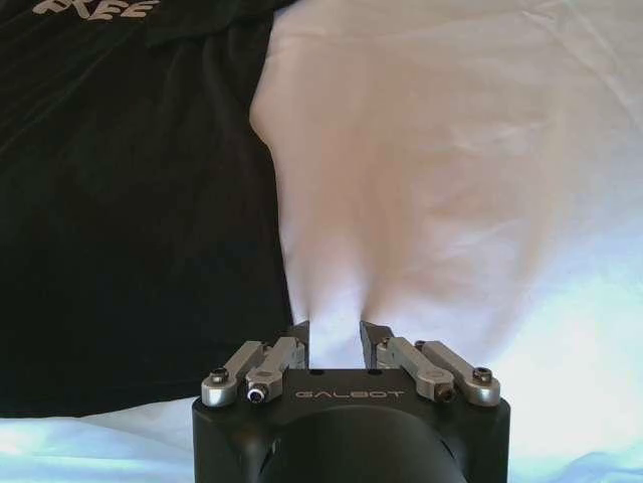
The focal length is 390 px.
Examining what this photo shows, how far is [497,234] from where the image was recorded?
230mm

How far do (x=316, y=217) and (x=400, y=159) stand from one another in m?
0.068

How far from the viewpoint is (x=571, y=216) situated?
0.231m

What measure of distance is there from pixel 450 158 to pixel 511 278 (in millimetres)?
85

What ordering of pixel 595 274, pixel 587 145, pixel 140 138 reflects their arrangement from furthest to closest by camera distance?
pixel 140 138 > pixel 587 145 > pixel 595 274

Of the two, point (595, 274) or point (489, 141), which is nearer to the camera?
point (595, 274)

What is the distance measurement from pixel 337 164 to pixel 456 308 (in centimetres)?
11.7

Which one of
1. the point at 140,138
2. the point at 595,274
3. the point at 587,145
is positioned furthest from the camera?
the point at 140,138

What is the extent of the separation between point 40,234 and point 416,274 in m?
0.247

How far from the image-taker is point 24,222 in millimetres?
263

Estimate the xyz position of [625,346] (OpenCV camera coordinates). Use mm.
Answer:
(164, 54, 207)

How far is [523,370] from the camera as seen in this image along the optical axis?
209 millimetres

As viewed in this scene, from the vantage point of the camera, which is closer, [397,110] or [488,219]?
[488,219]

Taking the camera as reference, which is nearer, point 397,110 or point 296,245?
point 296,245

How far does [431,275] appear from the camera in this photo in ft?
0.739

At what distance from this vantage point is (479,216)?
235 millimetres

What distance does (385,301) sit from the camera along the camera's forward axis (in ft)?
0.733

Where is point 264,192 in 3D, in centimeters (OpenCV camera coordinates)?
(-3.4, -3.4, 25.3)

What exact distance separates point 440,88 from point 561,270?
5.85 inches

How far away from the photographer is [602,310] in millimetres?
212

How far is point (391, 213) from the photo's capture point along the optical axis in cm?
24.1

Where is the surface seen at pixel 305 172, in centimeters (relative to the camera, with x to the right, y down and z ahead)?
(-0.7, -4.7, 25.9)

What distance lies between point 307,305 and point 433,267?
7.6 cm
